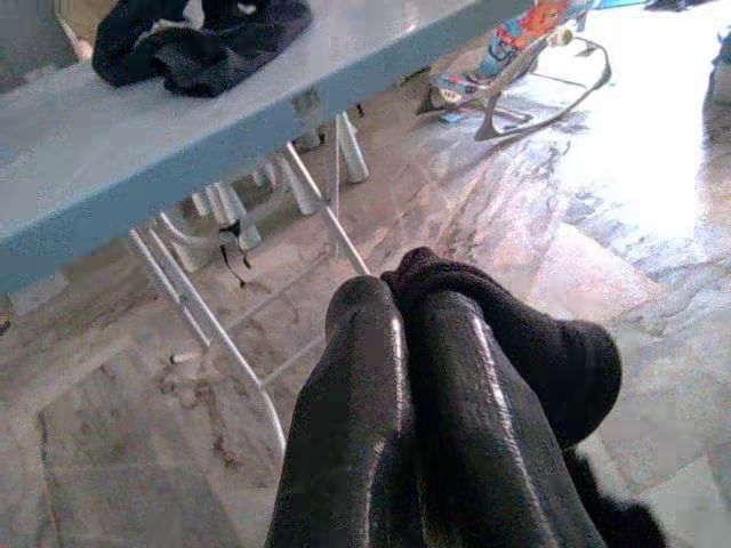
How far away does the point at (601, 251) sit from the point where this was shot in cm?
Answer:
Looks like 112.4 centimetres.
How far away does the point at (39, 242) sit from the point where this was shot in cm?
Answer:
Looks like 33.8 centimetres.
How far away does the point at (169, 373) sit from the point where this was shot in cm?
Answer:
Looks like 117.0 centimetres.
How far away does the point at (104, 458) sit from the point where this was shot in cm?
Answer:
Looks like 102.7 centimetres.
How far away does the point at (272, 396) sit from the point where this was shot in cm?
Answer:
Looks like 103.9 centimetres.
